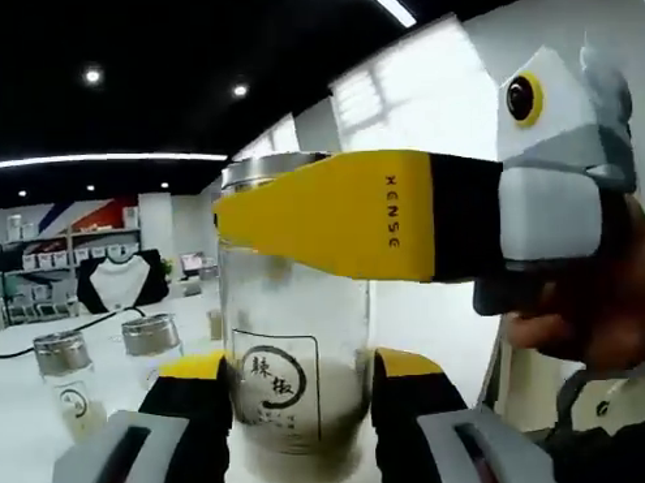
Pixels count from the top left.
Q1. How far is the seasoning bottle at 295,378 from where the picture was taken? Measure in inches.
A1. 2.9 in

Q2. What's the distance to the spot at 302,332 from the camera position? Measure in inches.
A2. 2.9 in

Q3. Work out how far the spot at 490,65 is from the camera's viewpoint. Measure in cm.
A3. 162.4 cm

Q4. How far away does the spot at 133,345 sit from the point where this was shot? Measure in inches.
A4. 5.9 in

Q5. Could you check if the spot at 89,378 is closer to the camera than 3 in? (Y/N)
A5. N

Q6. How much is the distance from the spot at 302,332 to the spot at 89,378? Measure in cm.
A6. 16.5 cm

